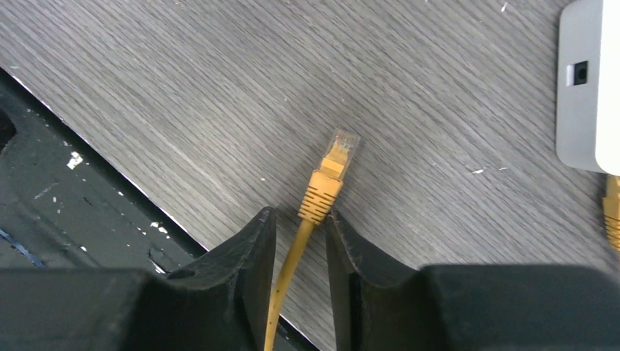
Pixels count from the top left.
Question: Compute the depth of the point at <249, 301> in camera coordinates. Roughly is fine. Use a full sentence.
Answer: The depth at the point at <249, 301> is 8 cm.

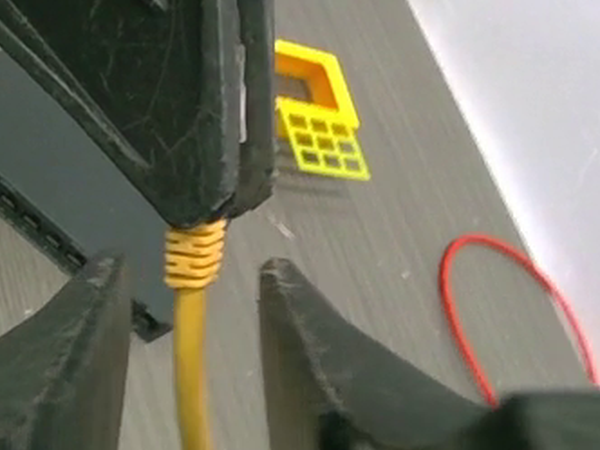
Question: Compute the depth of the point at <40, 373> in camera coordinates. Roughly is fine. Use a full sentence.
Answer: The depth at the point at <40, 373> is 8 cm.

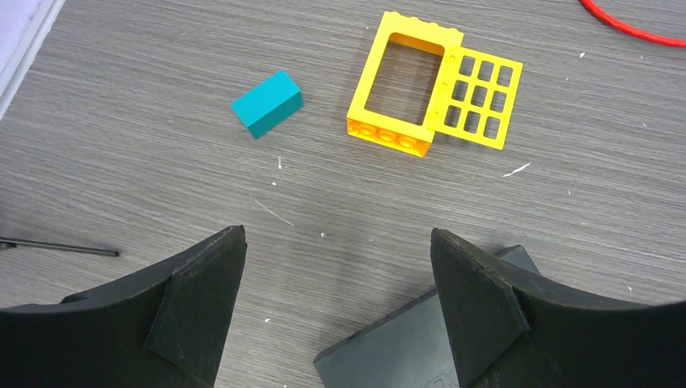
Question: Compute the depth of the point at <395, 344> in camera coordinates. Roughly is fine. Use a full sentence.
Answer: The depth at the point at <395, 344> is 22 cm.

